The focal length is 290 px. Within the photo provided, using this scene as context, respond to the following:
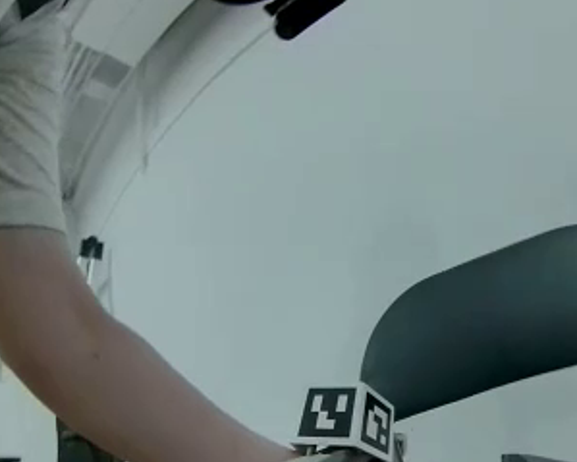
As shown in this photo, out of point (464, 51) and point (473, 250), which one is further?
point (464, 51)

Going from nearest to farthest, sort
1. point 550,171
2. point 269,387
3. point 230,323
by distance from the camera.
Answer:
1. point 550,171
2. point 269,387
3. point 230,323

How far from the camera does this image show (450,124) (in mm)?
648

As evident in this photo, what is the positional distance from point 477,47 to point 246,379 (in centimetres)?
121.9

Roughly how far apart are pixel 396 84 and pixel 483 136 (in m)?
0.309

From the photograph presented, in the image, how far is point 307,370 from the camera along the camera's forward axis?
78.0cm

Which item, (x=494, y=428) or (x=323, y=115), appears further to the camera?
(x=323, y=115)

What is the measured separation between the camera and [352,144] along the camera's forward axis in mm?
832

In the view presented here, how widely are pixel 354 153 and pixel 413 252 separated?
0.336 metres

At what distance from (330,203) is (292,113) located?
0.392m

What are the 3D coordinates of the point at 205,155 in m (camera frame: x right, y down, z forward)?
(-0.355, -0.317, 1.342)

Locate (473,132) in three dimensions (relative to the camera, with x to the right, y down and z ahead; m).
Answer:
(0.410, -0.260, 0.604)

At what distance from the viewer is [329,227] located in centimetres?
82.0

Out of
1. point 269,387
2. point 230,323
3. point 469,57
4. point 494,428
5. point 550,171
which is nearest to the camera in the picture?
point 494,428

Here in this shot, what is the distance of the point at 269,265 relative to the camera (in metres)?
0.947

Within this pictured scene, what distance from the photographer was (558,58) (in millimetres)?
495

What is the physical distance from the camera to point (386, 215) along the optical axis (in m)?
0.708

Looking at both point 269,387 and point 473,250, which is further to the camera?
point 269,387

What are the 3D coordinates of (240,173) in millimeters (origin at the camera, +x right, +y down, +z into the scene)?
(-176, -208, 1143)

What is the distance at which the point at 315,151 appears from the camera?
91.6cm

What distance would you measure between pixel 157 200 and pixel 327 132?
1043 millimetres

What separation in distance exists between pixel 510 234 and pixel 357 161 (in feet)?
1.474

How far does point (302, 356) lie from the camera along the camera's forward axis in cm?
80.1
